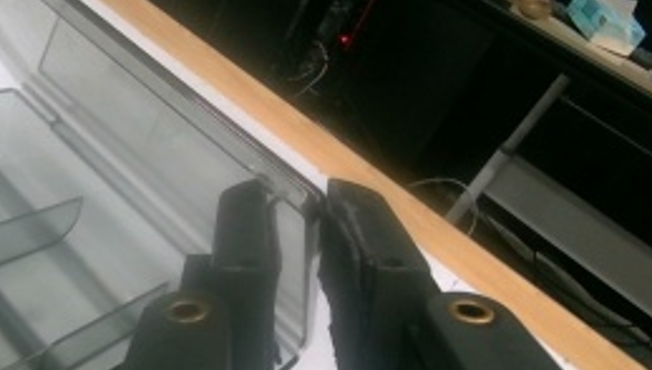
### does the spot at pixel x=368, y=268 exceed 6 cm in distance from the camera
yep

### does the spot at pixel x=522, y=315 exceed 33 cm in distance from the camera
yep

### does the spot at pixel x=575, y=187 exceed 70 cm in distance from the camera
yep

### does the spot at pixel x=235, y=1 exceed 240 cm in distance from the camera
nope

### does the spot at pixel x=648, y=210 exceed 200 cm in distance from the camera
nope

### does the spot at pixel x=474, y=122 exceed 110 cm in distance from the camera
yep

